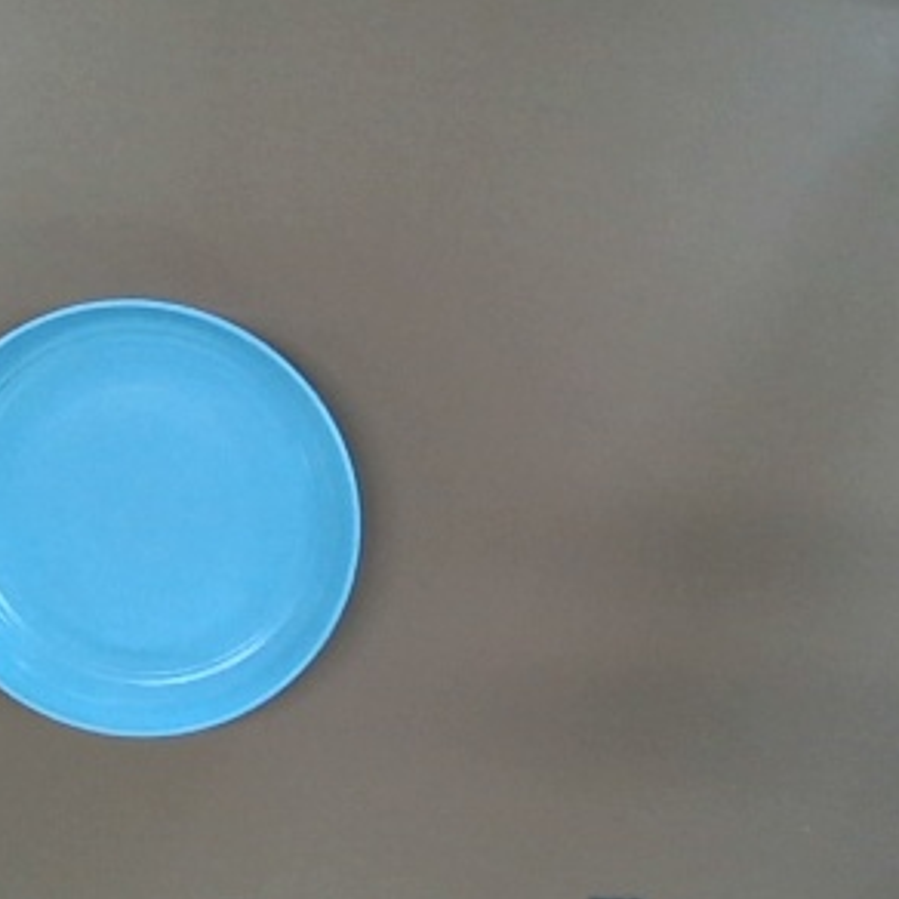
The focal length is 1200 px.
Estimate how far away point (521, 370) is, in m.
0.533
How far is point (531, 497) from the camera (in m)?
0.545
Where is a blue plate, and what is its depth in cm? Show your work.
Position in the image: (137, 491)
Opposite edges: (135, 303), (135, 734)
Size in the image = 734 − 303 = 431 px
True size ≈ 19.9 cm
Distance = focal length × true size / size in the image = 1200 × 19.9 / 431 = 55.4 cm
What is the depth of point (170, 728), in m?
0.554
